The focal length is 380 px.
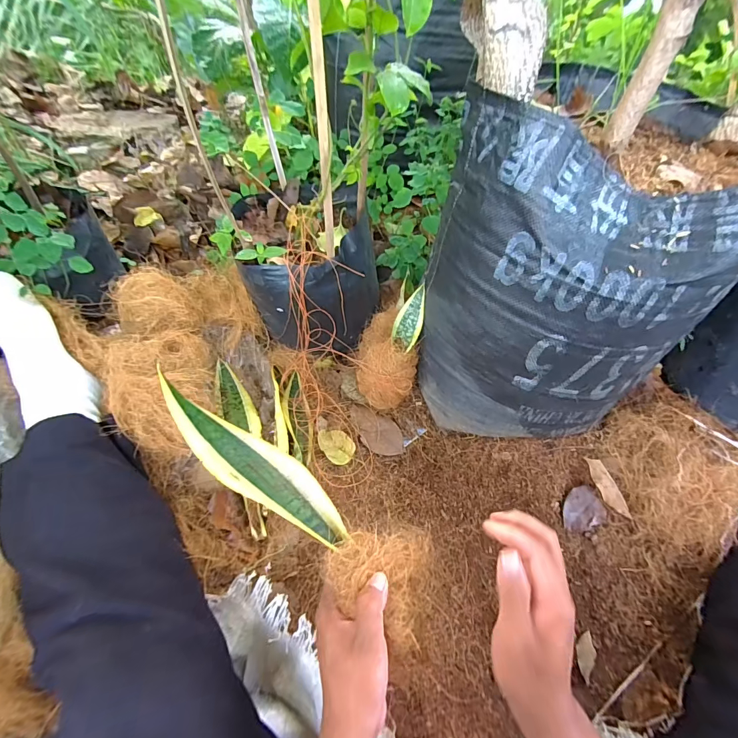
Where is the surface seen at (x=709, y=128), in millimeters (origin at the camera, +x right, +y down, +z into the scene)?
(450, -318, 497)

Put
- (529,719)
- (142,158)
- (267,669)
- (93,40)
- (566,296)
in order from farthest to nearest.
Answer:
(93,40) → (142,158) → (267,669) → (566,296) → (529,719)

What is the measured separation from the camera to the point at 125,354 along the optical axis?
22.50 inches

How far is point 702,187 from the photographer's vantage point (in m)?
0.43

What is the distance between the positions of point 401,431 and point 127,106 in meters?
1.31

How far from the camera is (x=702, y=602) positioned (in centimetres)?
49.2

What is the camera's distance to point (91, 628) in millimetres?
361

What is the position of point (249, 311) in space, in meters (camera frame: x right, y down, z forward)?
(-0.199, -0.096, 0.626)

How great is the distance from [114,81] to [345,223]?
3.633 ft

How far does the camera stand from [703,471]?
539 mm

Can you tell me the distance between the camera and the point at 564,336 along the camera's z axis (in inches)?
17.01

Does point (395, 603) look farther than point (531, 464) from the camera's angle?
No

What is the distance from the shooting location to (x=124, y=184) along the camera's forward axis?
86.4 centimetres

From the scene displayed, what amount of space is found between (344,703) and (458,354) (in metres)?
0.40

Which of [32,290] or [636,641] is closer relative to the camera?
[636,641]

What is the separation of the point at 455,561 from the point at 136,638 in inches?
15.43

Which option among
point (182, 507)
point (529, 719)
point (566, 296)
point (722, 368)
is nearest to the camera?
point (529, 719)

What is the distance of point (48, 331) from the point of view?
22.25 inches

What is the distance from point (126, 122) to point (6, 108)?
0.43 meters

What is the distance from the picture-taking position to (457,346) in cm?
53.3

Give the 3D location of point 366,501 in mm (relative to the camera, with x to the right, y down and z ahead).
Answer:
(-4, 198, 563)

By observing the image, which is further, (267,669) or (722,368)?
(722,368)

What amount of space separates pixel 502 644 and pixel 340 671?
0.432ft
